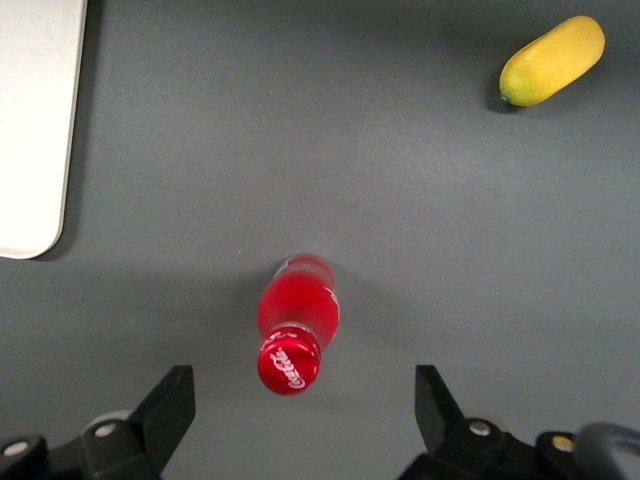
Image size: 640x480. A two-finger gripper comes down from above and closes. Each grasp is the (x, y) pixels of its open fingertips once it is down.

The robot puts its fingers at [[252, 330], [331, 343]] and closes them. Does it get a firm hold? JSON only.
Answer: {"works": true}

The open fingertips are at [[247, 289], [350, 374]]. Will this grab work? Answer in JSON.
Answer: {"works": true}

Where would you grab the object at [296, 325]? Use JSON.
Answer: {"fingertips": [[243, 324], [341, 333]]}

